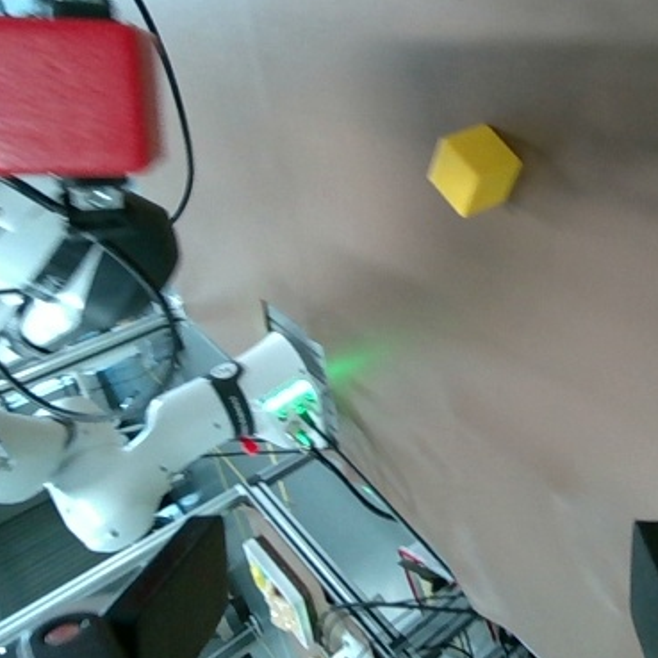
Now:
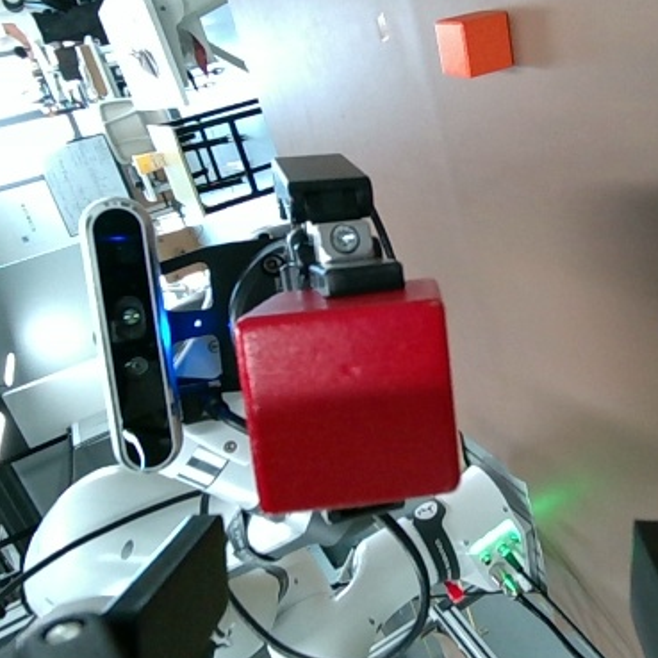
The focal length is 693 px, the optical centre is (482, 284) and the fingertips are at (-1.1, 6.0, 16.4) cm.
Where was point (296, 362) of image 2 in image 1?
[15, 58]
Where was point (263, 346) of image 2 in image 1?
out of view
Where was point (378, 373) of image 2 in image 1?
[83, 71]
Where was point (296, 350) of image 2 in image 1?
[15, 48]
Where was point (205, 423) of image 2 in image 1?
out of view
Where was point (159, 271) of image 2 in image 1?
out of view
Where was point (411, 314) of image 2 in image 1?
[111, 33]
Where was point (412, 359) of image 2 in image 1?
[111, 63]
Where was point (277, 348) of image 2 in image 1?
out of view
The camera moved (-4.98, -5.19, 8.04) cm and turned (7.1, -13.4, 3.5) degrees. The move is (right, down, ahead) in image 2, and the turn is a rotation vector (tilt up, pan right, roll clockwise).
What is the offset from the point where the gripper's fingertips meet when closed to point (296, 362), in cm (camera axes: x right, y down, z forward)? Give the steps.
Same point in image 1: (15, 58)
Lens distortion: small
Corrected for the turn = (15, 58) rotated by (-7.1, 13.4, -3.5) degrees = (223, 190)
Shift in y = 190 − 362 = -172 px
Pixels from centre = 190 − 284 = -94 px
Depth = (focal length × move down − pixels from centre × move ahead) / shift = (693 × (-5.19) − (-94) × 8.04) / (-172) = (-3596.67 − (-755.76)) / (-172) = -2840.91 / (-172) = 16.5 cm
Right of the camera = (x − centre x) × depth / focal length = (296 − 482) × 16.5 / 693 = -4.4 cm
Down from the camera = (y − centre y) × depth / focal length = (362 − 284) × 16.5 / 693 = 1.9 cm
From the fingertips = (right, down, depth) − fingertips = (-4.4, 1.9, 16.5) − (-1.1, 6.0, 16.4) = (-3.3, -4.1, 0.1) cm
Between the fingers? no
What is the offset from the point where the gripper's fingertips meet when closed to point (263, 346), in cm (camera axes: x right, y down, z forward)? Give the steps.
Same point in image 1: out of view, so can't triangulate
Estimated depth ≈ 16.3 cm
Right of the camera = (x − centre x) × depth / focal length = (263 − 482) × 16.3 / 693 = -5.2 cm
Down from the camera = (y − centre y) × depth / focal length = (346 − 284) × 16.3 / 693 = 1.5 cm
From the fingertips = (right, down, depth) − fingertips = (-5.2, 1.5, 16.3) − (-1.1, 6.0, 16.4) = (-4.1, -4.5, -0.1) cm
Between the fingers? no
